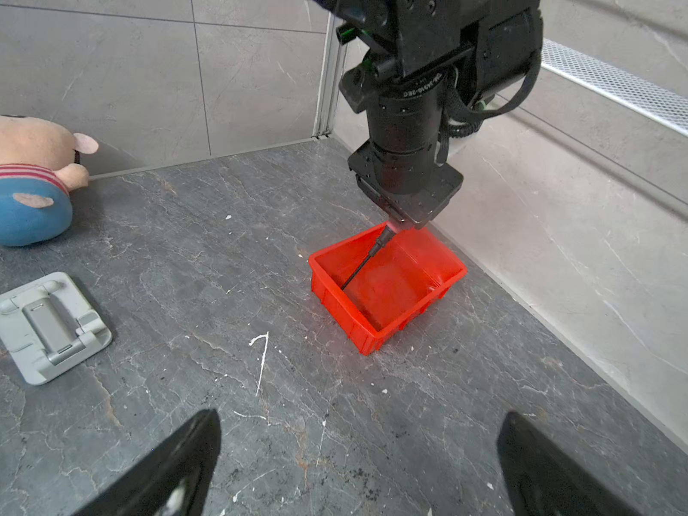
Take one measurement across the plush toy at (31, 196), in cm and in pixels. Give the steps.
True span ≈ 15.6 cm
Edge pixels: (31, 117), (31, 243)
Apparent span = 243 - 117 = 126 px
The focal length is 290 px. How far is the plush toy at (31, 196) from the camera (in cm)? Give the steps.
Depth = focal length × true span / apparent span = 290 × 15.6 / 126 = 35.9 cm
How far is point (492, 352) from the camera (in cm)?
41.2
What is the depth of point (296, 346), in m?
0.35
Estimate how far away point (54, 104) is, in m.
0.43
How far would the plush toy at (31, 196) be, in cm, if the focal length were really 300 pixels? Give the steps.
Depth = focal length × true span / apparent span = 300 × 15.6 / 126 = 37.1 cm
